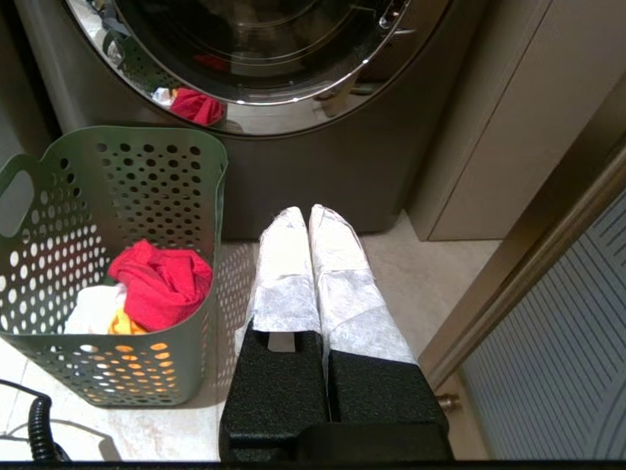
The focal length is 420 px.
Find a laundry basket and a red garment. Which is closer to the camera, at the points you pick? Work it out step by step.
Laundry basket: pixel (127, 180), depth ~ 76.0 cm
Red garment: pixel (196, 106), depth ~ 66.9 cm
Depths: 66.9 < 76.0
Closer to the camera: red garment
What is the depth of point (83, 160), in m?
0.707
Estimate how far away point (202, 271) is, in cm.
80.0
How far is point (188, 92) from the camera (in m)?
0.648
